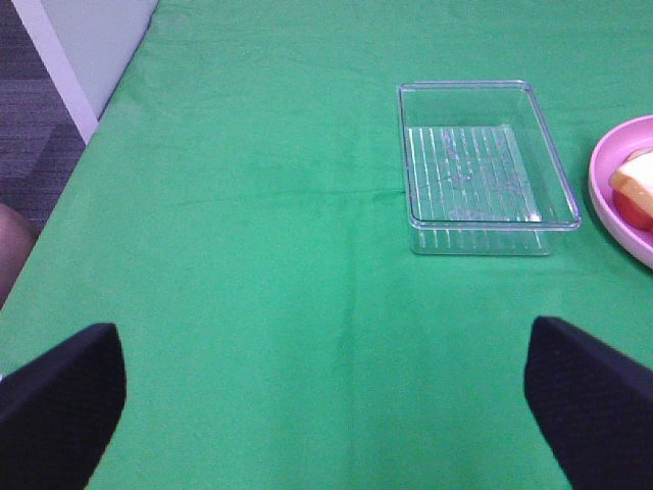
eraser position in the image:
No eraser in view
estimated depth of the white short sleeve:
No white short sleeve in this image
